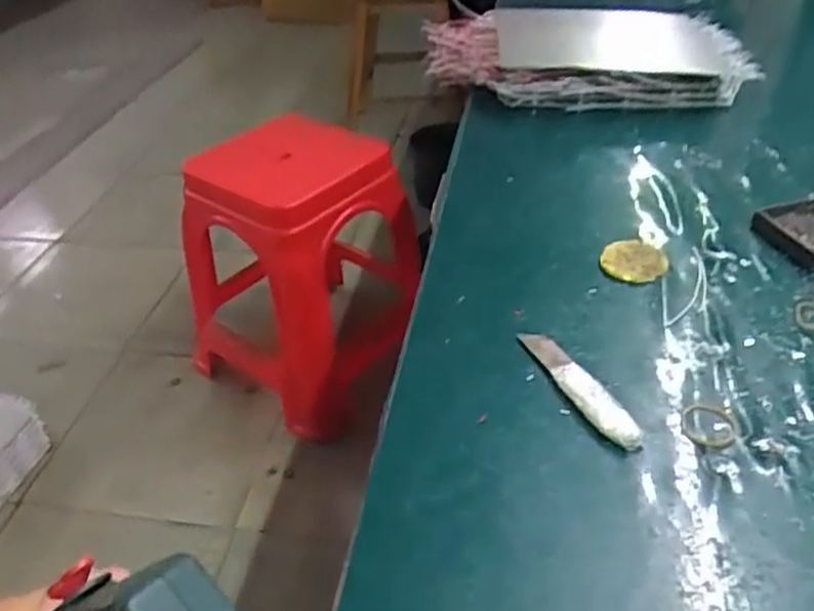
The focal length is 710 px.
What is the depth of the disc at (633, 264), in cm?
51.0
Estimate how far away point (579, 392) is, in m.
0.410
